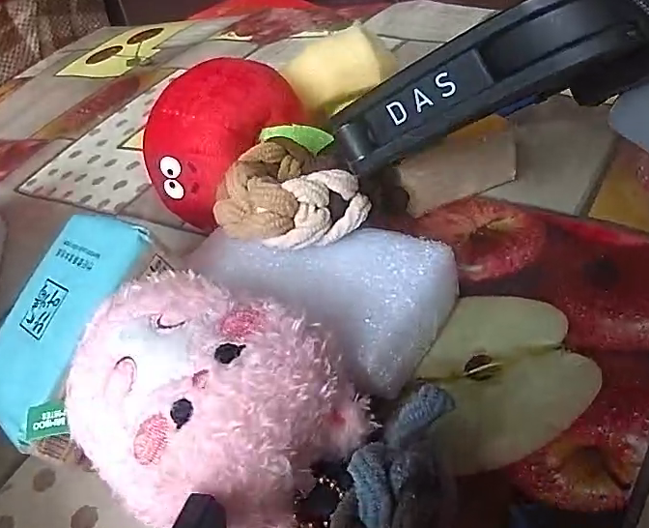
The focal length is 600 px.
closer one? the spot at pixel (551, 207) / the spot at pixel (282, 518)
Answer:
the spot at pixel (282, 518)
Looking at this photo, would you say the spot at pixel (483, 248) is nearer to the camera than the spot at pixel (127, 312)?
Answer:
no
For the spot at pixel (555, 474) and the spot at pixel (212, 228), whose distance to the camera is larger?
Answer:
the spot at pixel (212, 228)
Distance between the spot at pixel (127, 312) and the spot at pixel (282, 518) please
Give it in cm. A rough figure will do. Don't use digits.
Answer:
six centimetres
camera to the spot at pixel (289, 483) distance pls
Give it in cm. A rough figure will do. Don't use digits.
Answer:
twelve centimetres
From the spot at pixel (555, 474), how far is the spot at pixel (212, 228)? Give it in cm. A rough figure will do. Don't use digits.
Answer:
fifteen centimetres
